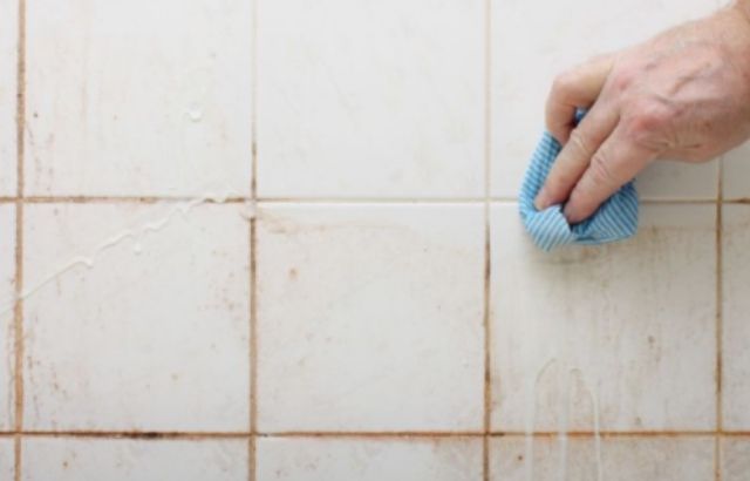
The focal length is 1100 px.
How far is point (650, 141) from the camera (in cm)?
65.9
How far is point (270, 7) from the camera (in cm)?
72.8
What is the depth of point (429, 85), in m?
0.729
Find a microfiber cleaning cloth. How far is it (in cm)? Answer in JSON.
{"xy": [553, 217], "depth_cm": 70.4}
